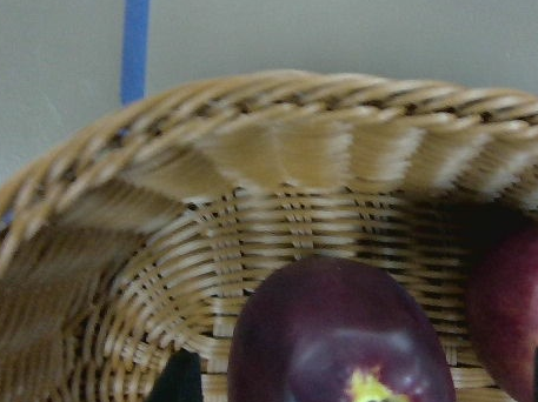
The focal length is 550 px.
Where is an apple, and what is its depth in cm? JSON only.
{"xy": [338, 361], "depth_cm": 16.6}
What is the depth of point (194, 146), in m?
0.183
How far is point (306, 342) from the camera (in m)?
0.170
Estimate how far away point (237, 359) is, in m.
0.186
